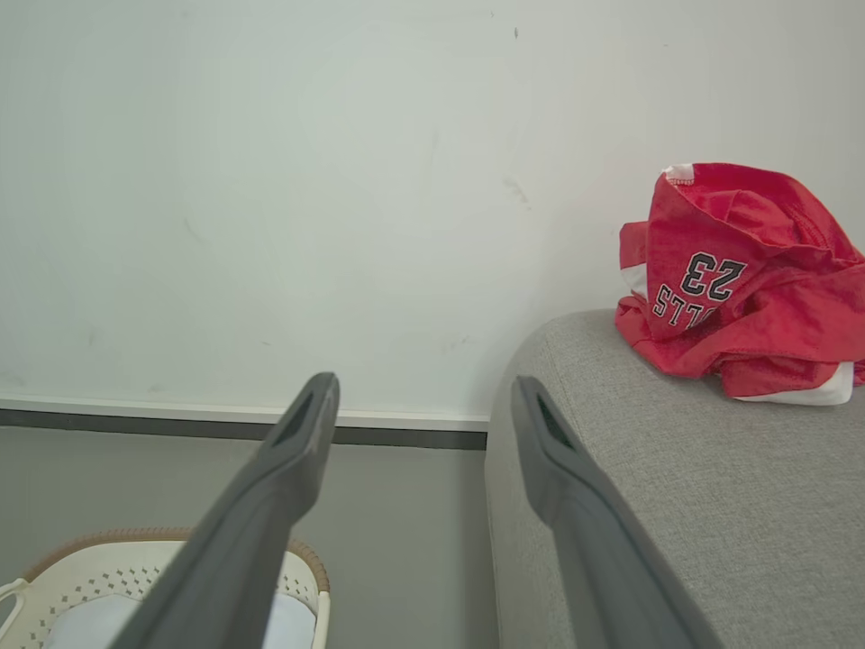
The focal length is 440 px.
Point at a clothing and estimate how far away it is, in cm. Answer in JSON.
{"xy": [761, 305], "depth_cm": 29.7}
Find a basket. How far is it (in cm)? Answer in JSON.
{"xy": [113, 562], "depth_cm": 44.9}
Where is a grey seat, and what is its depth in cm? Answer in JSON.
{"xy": [822, 512], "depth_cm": 22.5}
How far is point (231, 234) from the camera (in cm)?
58.7
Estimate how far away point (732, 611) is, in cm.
19.7
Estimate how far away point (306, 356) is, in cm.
69.1
